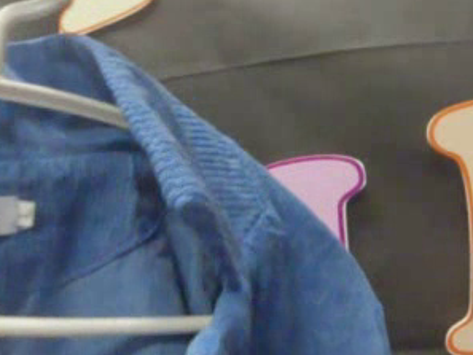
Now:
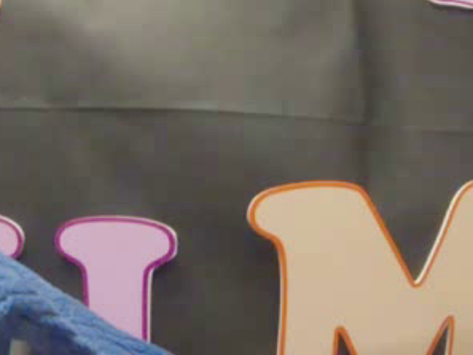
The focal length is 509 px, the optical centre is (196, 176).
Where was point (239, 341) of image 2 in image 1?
[432, 262]
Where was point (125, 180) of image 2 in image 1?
[308, 123]
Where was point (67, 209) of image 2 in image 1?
[262, 155]
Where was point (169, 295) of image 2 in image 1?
[363, 224]
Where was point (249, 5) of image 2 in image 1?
out of view
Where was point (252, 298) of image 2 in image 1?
[439, 218]
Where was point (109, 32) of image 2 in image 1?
out of view
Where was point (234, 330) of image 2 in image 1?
[426, 251]
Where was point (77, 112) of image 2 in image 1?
[253, 67]
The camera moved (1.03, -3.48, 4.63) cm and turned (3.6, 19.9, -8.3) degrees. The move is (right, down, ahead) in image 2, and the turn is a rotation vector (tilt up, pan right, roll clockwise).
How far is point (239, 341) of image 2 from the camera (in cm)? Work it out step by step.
In image 1: (432, 262)
Lens distortion: too large to triangulate
Depth by eye ≈ 50.0 cm
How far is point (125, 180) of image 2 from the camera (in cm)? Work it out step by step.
In image 1: (308, 123)
Lens distortion: too large to triangulate
Depth by eye ≈ 54.0 cm
